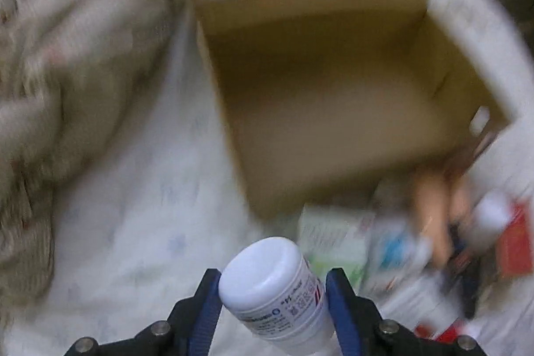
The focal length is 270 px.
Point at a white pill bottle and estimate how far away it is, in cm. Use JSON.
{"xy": [274, 291], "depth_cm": 9.8}
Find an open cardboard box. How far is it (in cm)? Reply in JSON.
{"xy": [331, 88], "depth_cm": 32.0}
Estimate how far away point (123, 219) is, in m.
0.289
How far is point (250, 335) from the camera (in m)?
0.250
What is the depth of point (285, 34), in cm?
29.7
